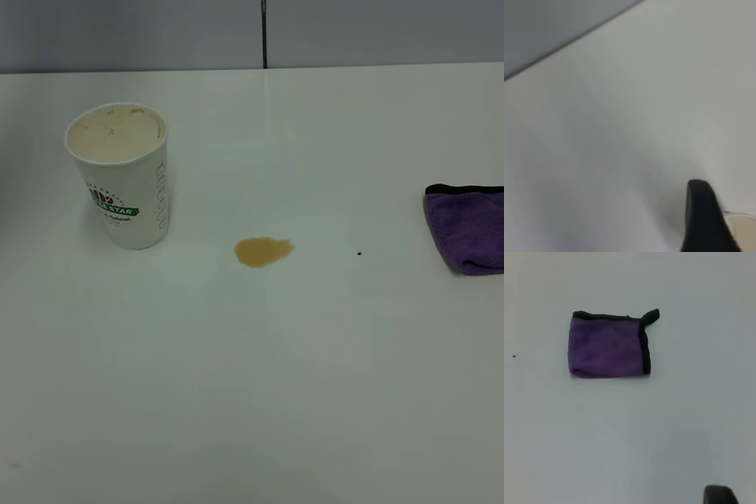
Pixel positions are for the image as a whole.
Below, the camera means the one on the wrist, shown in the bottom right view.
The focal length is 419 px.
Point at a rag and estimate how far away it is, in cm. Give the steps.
Location: (609, 346)
Opposite edges: (568, 345), (648, 342)
Size in pixels = sqrt((648 - 568)**2 + (345 - 342)**2) = 80 px
Physical size ~ 11.2 cm
Distance from the camera = focal length * physical size / size in pixels = 419 * 11.2 / 80 = 58.7 cm
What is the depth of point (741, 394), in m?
0.57
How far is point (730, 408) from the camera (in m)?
0.56
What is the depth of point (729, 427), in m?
0.54
